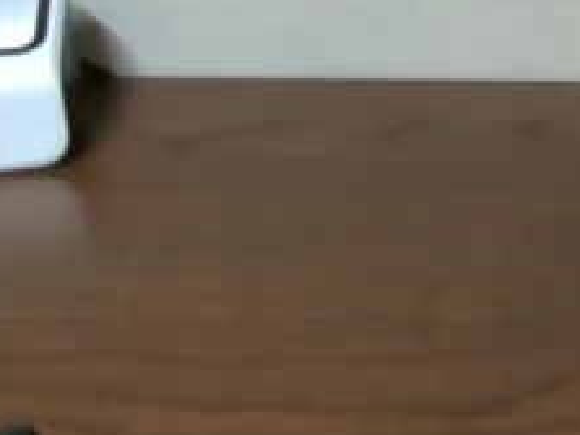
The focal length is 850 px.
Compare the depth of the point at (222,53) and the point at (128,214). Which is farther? the point at (222,53)
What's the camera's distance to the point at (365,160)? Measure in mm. 506 millimetres
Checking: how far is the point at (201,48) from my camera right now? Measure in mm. 616 millimetres
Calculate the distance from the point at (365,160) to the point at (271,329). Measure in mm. 159 millimetres
